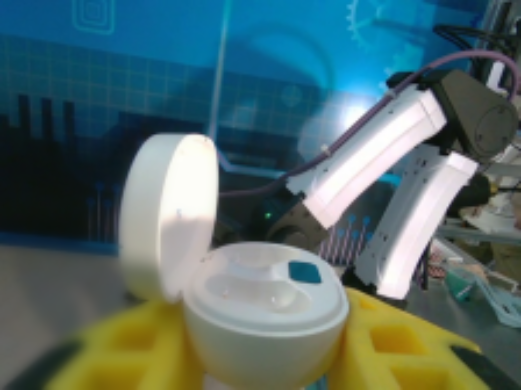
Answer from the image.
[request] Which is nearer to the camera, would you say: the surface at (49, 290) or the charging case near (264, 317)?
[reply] The charging case near (264, 317).
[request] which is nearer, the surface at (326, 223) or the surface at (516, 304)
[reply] The surface at (326, 223).
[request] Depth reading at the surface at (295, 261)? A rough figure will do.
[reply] 9 cm.
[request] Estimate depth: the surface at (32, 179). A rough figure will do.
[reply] 67 cm.
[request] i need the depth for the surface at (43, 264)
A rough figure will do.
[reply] 60 cm.
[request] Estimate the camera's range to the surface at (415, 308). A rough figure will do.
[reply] 65 cm.
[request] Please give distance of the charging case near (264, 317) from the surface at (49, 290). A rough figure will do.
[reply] 61 cm.
